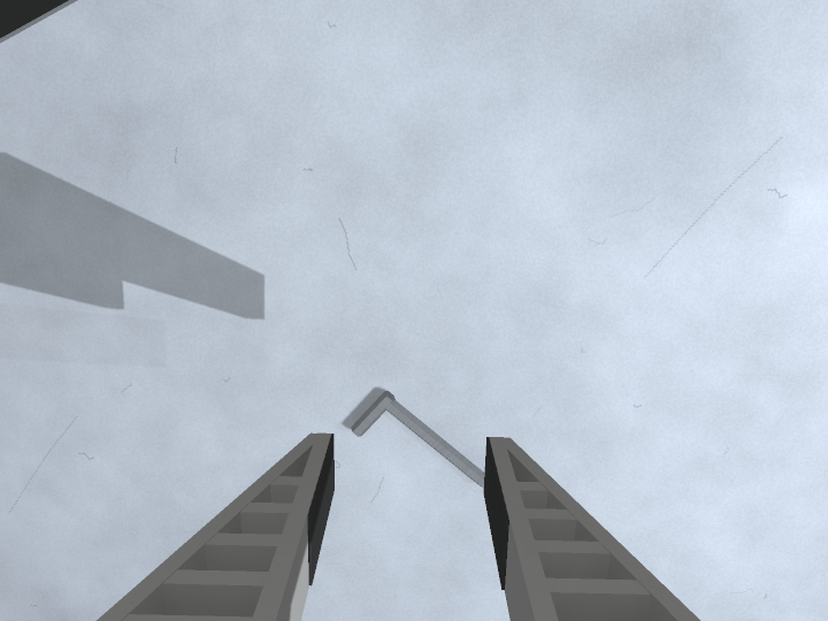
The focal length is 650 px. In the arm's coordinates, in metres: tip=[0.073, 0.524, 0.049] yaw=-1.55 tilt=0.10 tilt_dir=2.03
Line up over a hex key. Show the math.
Hex key: at (420, 430)
Spot straight below the gripper: (431, 356)
Offset right in the picture ~ -0.003 m
Offset up in the picture ~ -0.027 m
Picture right, in the arm's axes = (cos(yaw), sin(yaw)) = (cos(-1.55), sin(-1.55)) = (0.021, -1.000)
Picture up, in the arm's axes = (-sin(yaw), cos(yaw)) = (1.000, 0.021)
Move = offset right * picture right + offset up * picture up = -0.003 * (0.021, -1.000) + (-0.027) * (1.000, 0.021) = (-0.027, 0.002) m
New position = tip + move = (0.073, 0.524) + (-0.027, 0.002) = (0.046, 0.526) m
Distance to move = sqrt((-0.027)**2 + 0.002**2) = 0.027 m
Lined up already (within 0.02 m)? 0.027 >= 0.02, so no
